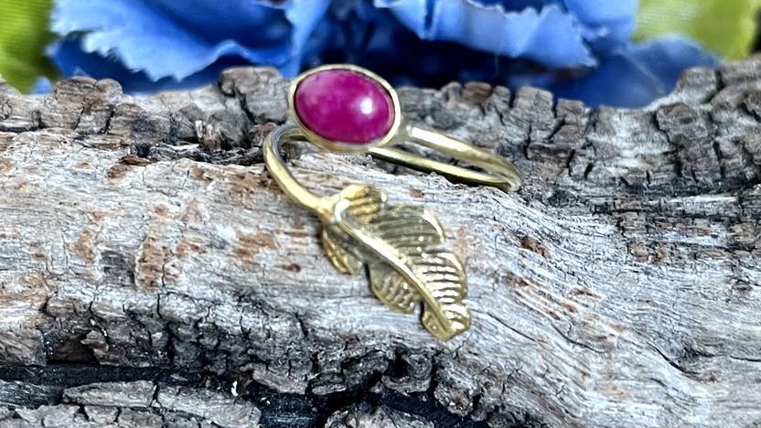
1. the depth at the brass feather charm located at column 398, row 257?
It's roughly 4.5 inches from the lens.
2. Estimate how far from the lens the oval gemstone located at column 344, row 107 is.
Looks like 4.8 inches.
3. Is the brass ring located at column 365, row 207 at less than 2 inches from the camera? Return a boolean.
false
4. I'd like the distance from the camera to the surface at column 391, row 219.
Close to 4.6 inches.
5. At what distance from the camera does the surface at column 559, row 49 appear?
It's roughly 5.4 inches from the lens.
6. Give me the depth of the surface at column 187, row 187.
4.7 inches or so.
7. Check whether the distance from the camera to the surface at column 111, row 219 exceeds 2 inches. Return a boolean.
true
